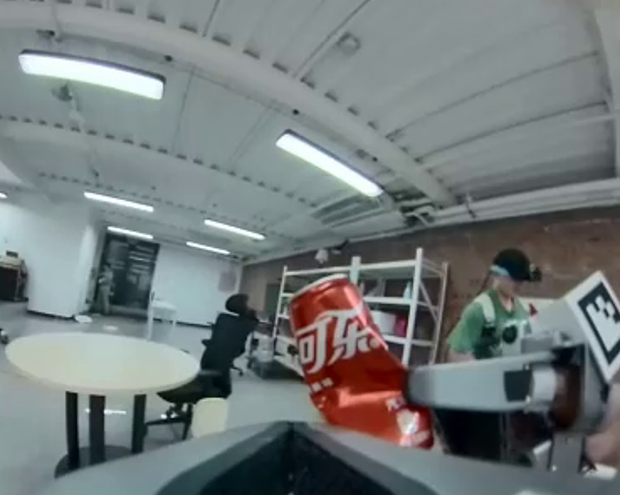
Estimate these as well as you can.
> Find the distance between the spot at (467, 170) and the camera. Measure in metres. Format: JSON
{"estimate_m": 2.483}
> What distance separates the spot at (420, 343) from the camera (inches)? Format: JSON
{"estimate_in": 95.8}
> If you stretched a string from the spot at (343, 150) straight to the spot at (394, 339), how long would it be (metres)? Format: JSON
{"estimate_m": 1.997}
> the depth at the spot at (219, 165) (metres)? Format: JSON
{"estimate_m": 3.130}
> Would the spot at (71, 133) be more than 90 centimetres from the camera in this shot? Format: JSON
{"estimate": true}
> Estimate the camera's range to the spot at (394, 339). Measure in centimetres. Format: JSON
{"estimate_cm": 241.9}
